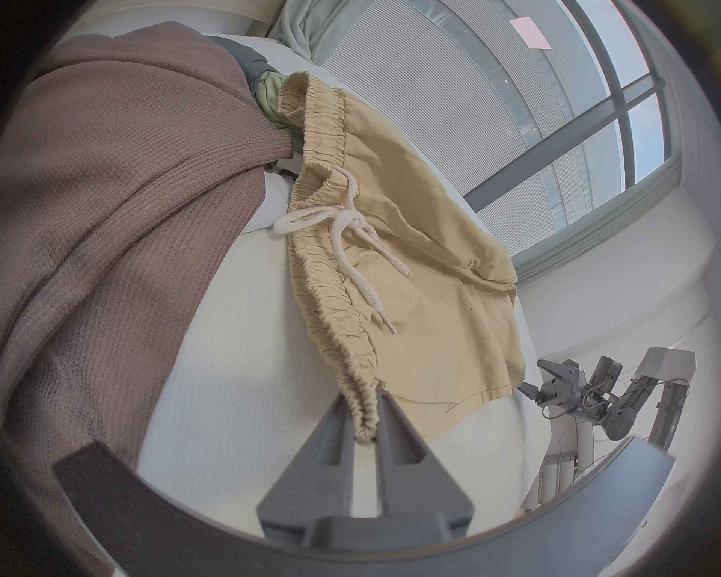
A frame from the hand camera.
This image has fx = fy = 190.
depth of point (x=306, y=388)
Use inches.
3.6 in

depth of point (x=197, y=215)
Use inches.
2.7 in

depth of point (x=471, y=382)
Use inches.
7.3 in

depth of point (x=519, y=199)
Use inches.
44.2 in

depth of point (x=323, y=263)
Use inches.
4.4 in

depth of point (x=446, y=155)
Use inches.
41.3 in

